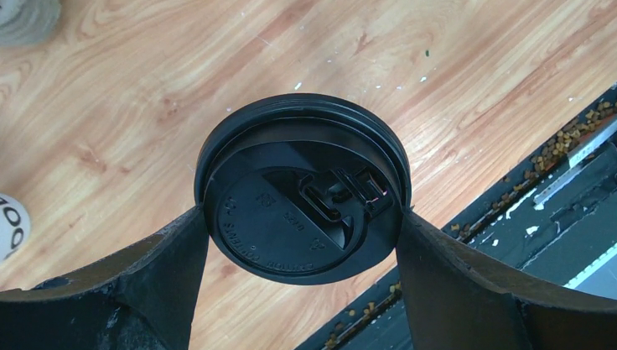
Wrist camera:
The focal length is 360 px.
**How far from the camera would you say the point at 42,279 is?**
roughly 35.5 centimeters

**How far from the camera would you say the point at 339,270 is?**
roughly 15.1 centimeters

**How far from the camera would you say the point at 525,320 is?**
roughly 6.1 centimeters

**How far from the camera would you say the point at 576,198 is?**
roughly 39.9 centimeters

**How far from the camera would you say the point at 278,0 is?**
roughly 33.5 centimeters

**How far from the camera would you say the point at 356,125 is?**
roughly 12.7 centimeters

